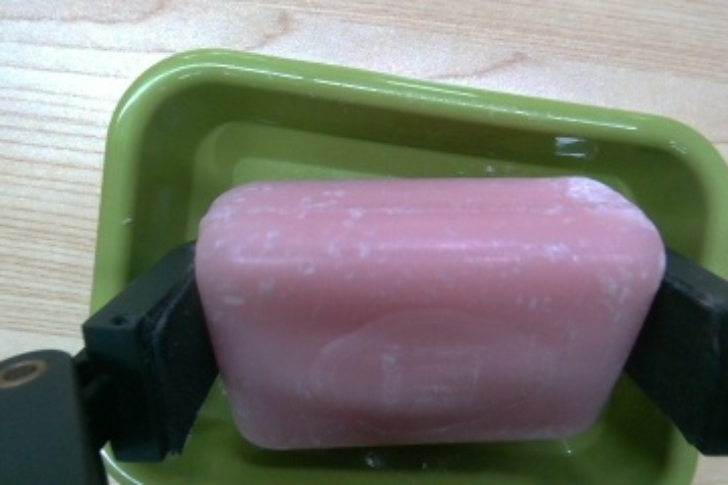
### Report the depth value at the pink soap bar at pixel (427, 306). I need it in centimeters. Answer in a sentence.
The range from the camera to the pink soap bar at pixel (427, 306) is 6.4 cm.

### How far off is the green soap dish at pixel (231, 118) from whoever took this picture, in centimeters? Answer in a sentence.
The green soap dish at pixel (231, 118) appears at a camera distance of 10.0 cm.

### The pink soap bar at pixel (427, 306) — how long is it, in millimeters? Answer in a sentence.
The estimate for the length of the pink soap bar at pixel (427, 306) is 68 mm.

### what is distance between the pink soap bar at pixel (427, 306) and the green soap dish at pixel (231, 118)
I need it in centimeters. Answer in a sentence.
The straight-line distance between the pink soap bar at pixel (427, 306) and the green soap dish at pixel (231, 118) is 6.7 cm.

